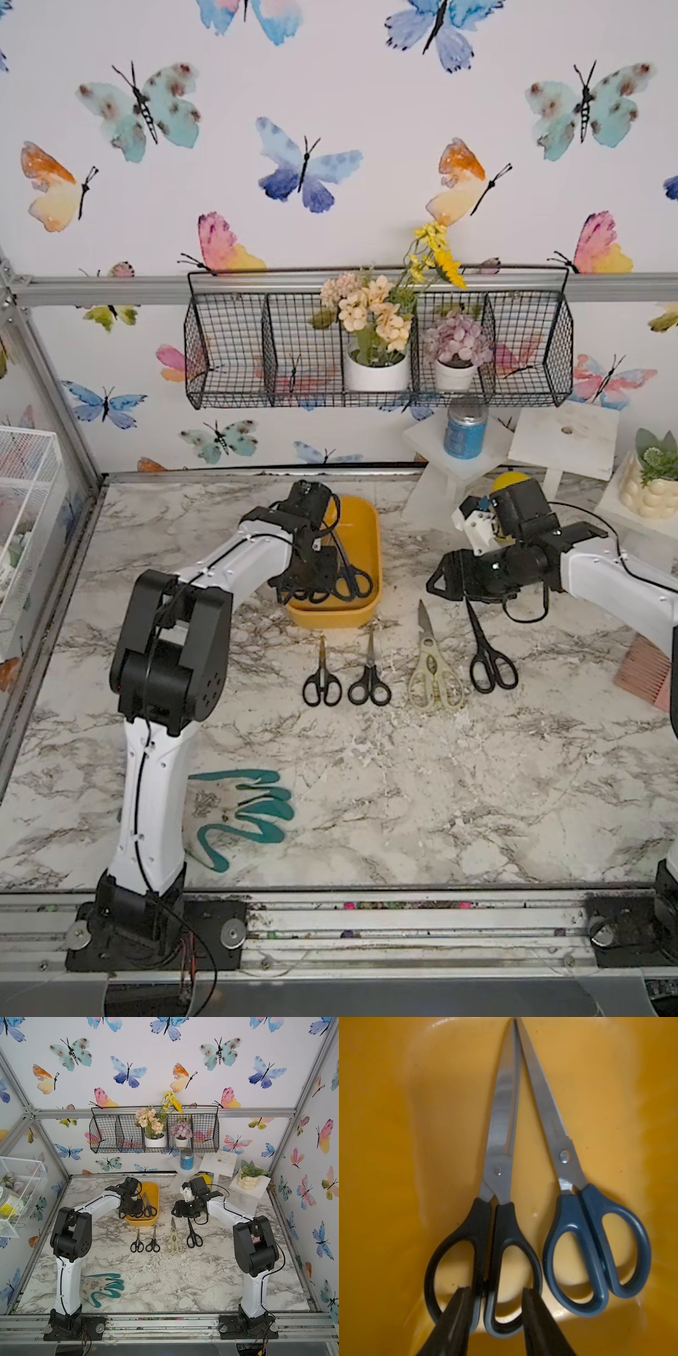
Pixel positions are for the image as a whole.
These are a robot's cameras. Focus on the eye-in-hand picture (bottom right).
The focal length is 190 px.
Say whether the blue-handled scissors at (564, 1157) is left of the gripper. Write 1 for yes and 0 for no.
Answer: 0
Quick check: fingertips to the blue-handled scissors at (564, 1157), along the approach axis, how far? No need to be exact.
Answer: roughly 2 inches
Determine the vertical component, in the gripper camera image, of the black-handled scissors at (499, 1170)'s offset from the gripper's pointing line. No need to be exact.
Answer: 2 inches up
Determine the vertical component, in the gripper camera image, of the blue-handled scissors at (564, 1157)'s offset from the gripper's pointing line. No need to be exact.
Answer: 2 inches up
